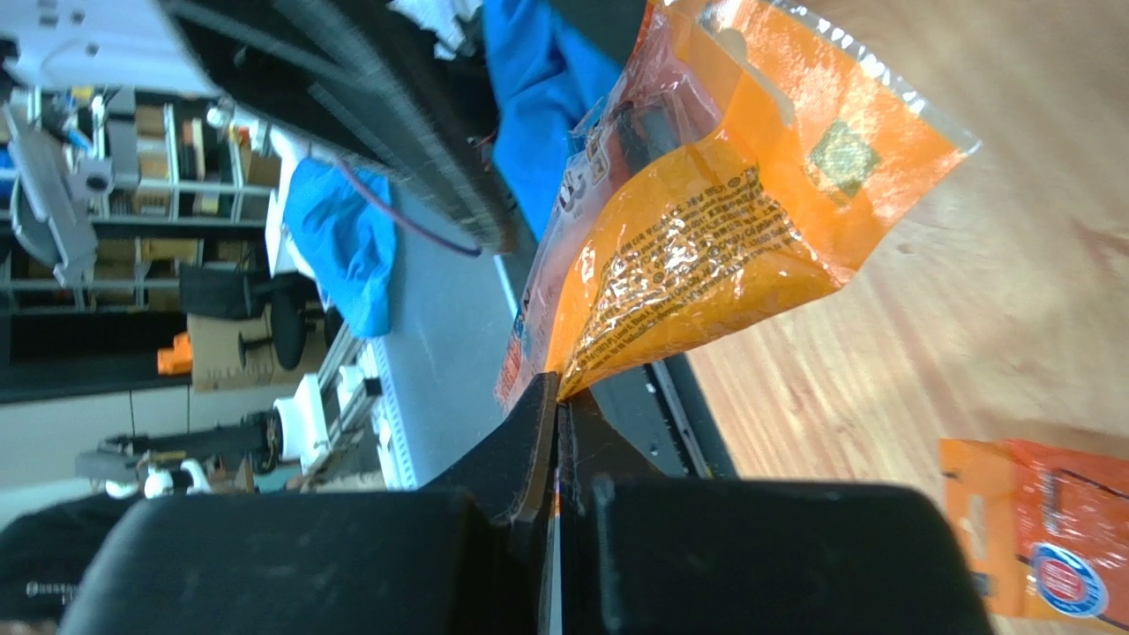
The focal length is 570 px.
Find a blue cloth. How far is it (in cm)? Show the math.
Pixel: (342, 230)
Edge pixels: (300, 163), (388, 306)
Apparent size = sqrt((388 - 300)^2 + (306 - 163)^2) = 168 px
Real size ≈ 24.8 cm
Depth = focal length * real size / apparent size = 570 * 24.8 / 168 = 84.1 cm
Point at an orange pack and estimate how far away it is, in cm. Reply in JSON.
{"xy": [1036, 496], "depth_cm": 20.9}
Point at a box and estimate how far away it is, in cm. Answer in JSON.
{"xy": [221, 373], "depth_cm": 353.1}
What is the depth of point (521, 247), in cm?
51.5
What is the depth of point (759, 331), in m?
0.325
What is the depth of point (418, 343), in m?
0.726
